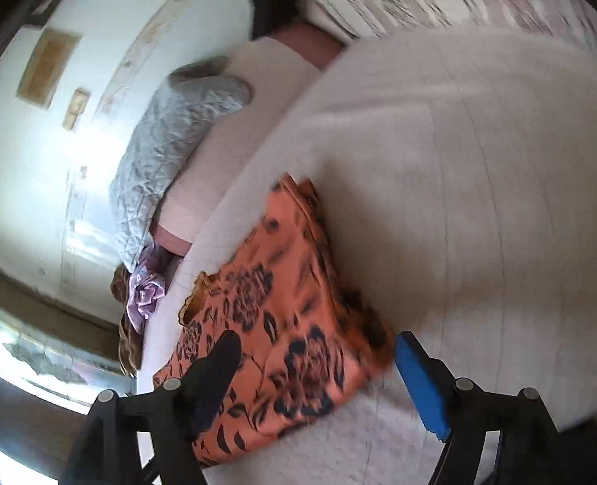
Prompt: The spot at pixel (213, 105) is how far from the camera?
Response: Roughly 532 mm

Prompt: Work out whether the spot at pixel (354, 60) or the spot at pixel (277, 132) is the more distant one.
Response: The spot at pixel (277, 132)

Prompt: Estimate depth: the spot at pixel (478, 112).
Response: Roughly 148 mm

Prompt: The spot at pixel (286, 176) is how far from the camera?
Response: Roughly 275 mm

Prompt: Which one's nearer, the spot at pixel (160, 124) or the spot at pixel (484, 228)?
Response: The spot at pixel (484, 228)

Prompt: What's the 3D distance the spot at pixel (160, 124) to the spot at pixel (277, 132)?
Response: Roughly 326 mm

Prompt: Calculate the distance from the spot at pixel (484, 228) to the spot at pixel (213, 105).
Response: Roughly 616 mm

